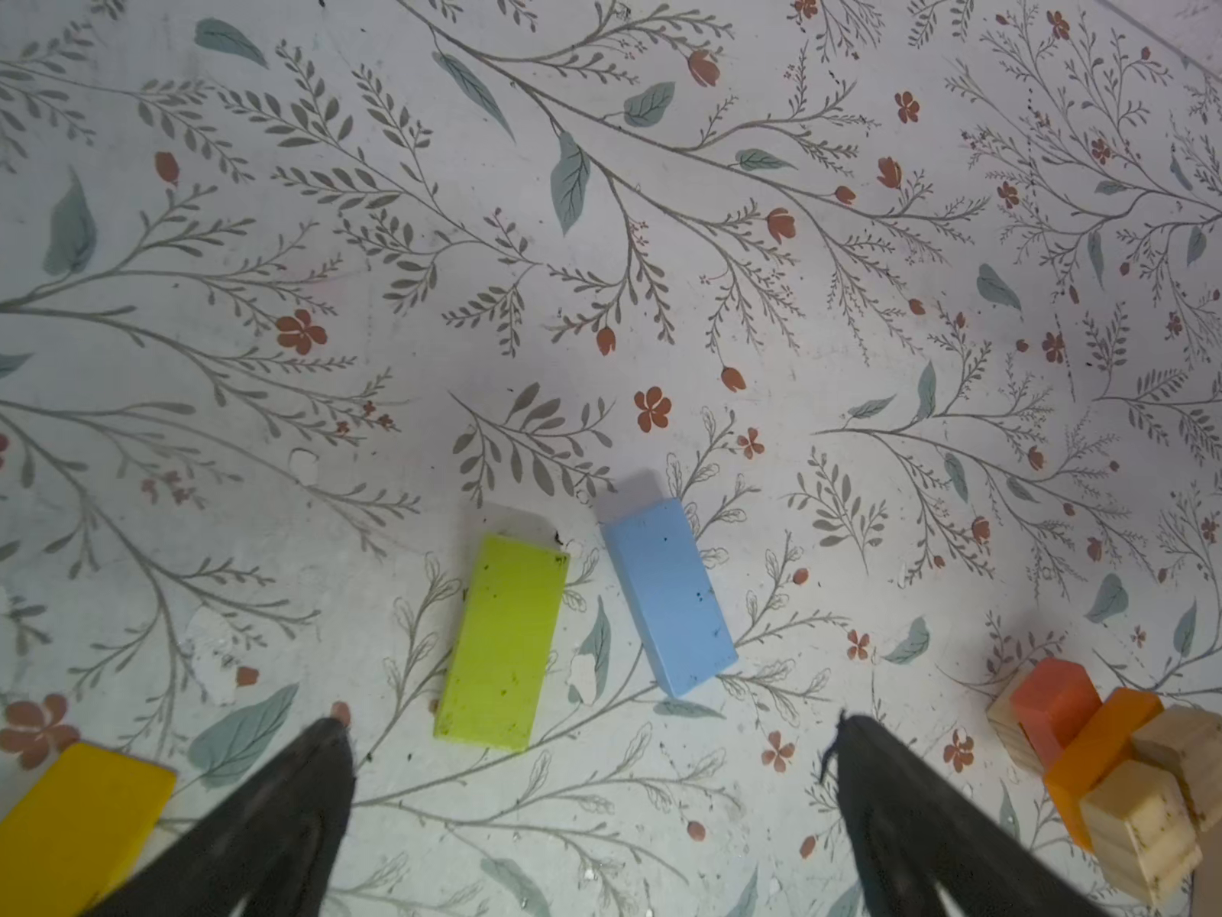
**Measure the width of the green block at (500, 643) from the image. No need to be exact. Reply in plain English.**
Looks like 3cm.

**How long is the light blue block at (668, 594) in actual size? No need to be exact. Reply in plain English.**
Around 6cm, longest side.

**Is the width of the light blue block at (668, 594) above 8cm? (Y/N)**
N

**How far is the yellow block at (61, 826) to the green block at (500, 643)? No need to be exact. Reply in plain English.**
It comes to 12cm.

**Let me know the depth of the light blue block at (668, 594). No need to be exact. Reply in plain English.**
Maybe 18cm.

